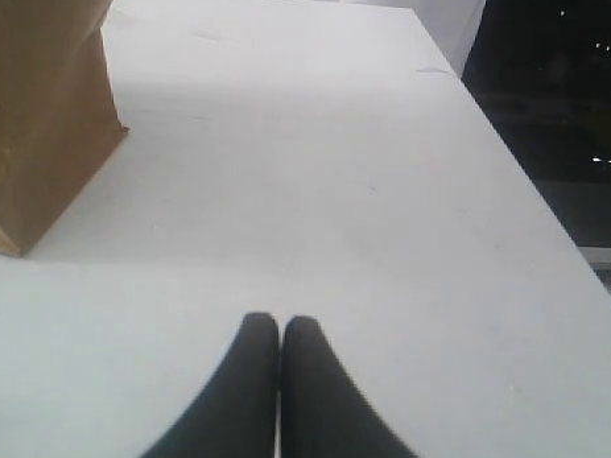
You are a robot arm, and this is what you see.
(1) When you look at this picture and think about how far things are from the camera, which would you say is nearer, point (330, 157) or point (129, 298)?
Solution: point (129, 298)
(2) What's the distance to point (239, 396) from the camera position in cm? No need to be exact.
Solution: 9 cm
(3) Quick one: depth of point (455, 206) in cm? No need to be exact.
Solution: 43 cm
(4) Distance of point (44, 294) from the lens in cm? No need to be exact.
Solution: 32 cm
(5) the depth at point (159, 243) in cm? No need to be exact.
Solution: 36 cm
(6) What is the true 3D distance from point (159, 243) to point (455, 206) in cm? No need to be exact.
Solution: 20 cm
